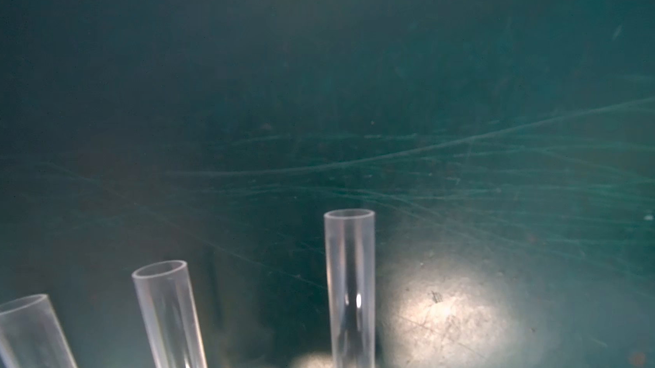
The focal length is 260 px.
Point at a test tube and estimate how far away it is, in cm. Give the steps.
Pixel: (347, 224)
Edges: (330, 327), (375, 326)
Size in pixels = √((375 - 330)² + (327 - 326)²) = 45 px
True size ≈ 1.6 cm
Distance = focal length × true size / size in pixels = 260 × 1.6 / 45 = 9.2 cm
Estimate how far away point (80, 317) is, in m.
0.101
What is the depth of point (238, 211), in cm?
8.9
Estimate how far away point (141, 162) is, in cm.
8.6
